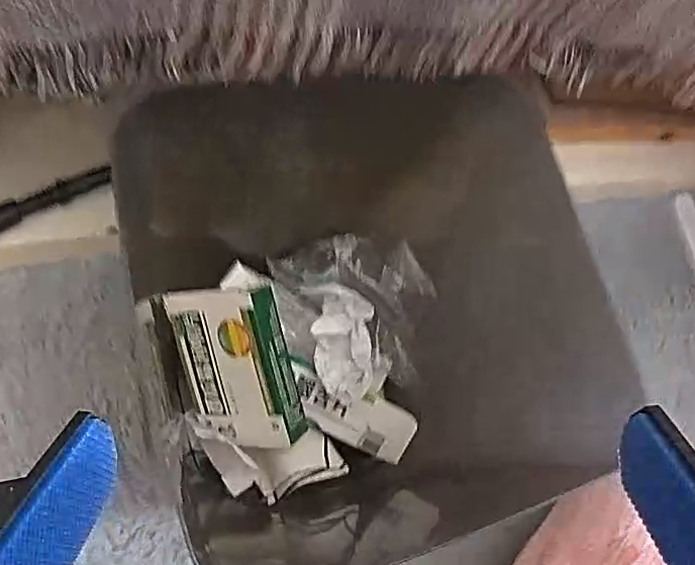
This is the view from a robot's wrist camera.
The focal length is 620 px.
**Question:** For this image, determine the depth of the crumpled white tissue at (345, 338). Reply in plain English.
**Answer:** Estimated at 39.7 centimetres.

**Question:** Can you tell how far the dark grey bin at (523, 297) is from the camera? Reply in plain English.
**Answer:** Estimated at 30.7 centimetres.

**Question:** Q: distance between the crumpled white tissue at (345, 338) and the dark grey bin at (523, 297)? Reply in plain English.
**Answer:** Around 13.0 centimetres, point to point.

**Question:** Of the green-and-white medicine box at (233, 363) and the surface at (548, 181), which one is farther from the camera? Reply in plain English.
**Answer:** The green-and-white medicine box at (233, 363) is further away.

